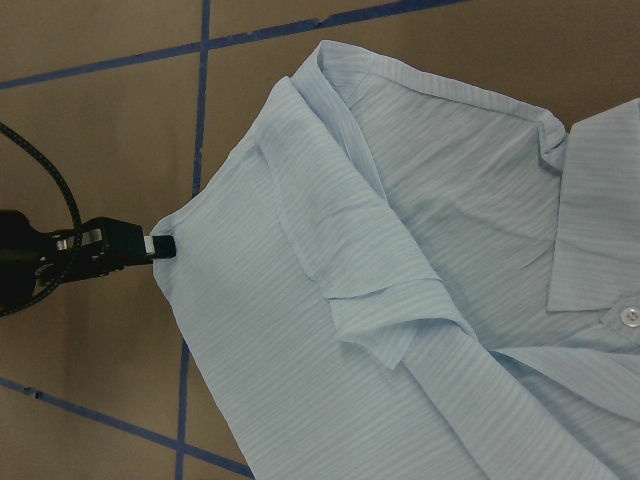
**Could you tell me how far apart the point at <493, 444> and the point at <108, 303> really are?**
approx 40.2 centimeters

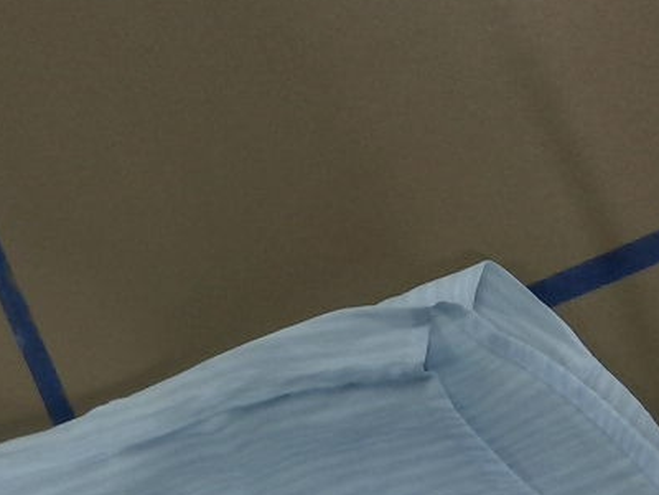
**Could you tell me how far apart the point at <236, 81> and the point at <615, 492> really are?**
approx 18.9 centimeters

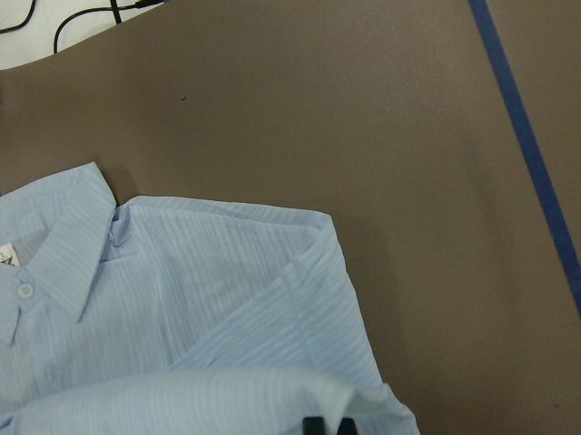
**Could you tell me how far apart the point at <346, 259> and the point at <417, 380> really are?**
approx 8.9 centimeters

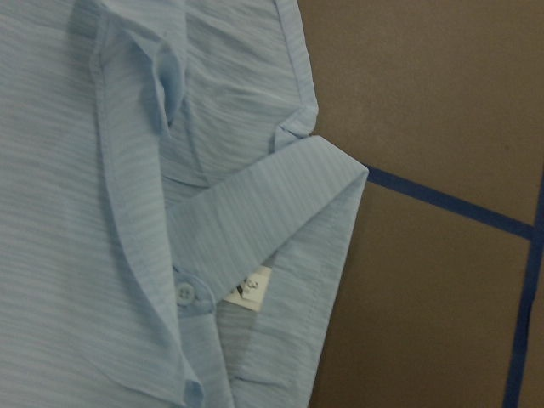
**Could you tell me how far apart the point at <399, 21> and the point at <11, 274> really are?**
approx 28.8 centimeters

